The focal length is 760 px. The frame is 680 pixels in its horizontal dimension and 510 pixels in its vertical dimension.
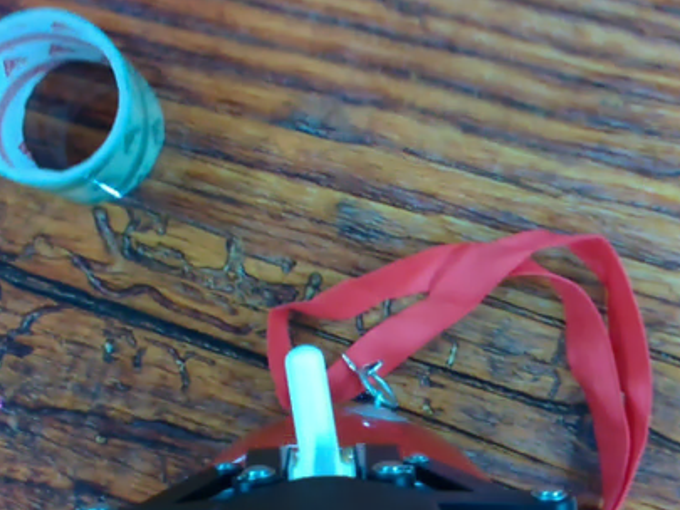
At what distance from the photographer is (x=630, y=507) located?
41.1 cm

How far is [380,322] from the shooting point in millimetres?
421

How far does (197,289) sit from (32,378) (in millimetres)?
106

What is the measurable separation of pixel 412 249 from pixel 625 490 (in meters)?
0.165

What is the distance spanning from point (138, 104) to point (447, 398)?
22.7 cm

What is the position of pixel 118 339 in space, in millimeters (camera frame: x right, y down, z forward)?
(-125, 48, 427)

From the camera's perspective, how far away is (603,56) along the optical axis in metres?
0.428

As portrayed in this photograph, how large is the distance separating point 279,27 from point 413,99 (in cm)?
8.7

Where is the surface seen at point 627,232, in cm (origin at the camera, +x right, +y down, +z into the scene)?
(15.8, -1.2, 42.0)

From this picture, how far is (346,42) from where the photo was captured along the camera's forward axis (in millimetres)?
433

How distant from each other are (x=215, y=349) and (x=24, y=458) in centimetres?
12.4

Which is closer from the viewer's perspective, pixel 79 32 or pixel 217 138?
pixel 79 32

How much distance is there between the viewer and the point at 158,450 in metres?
0.421

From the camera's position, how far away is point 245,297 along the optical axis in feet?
1.397

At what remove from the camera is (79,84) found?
0.438 metres

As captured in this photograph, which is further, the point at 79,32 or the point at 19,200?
the point at 19,200

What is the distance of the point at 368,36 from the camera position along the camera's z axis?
433 mm

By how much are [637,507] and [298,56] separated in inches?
12.23

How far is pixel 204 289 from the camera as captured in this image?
0.427 m

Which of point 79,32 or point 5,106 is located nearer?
point 79,32

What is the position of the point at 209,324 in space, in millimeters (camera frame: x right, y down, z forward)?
(-74, 39, 425)
